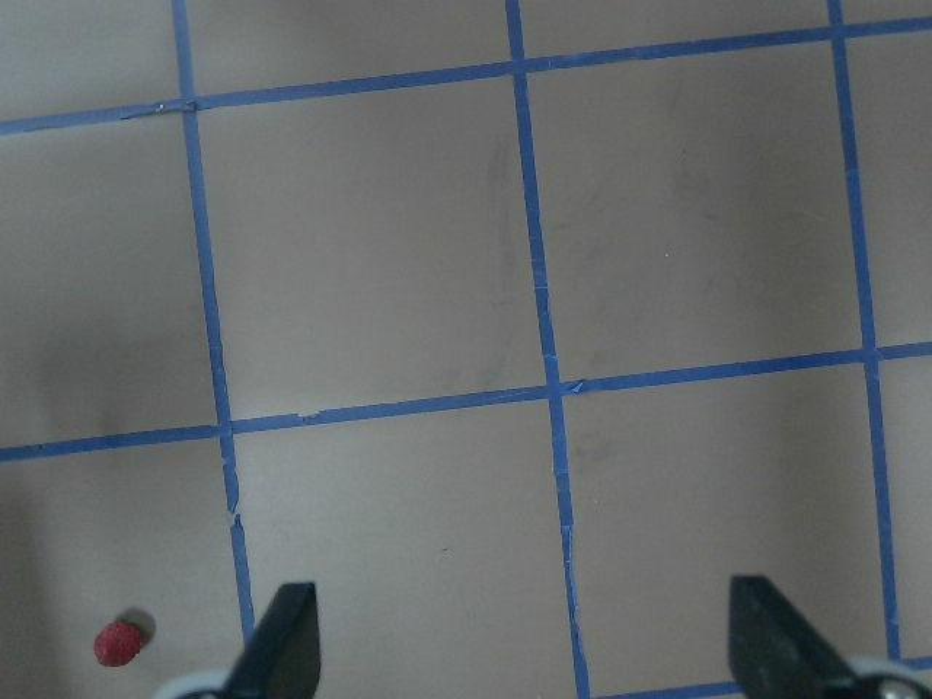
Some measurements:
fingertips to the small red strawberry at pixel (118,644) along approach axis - 29.5 centimetres
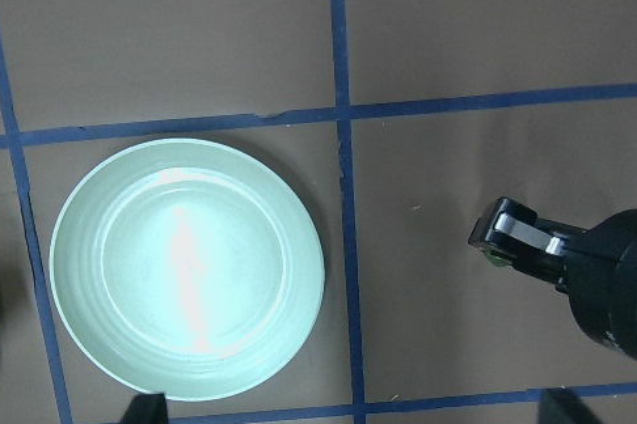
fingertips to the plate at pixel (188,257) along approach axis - 29.9 centimetres
